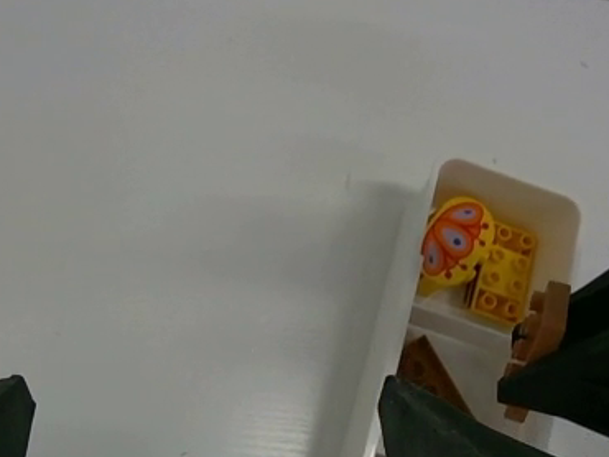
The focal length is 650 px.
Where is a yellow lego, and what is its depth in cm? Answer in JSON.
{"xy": [497, 295], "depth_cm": 40.6}
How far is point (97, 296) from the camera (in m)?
0.394
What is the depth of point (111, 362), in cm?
38.6
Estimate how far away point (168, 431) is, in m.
0.381
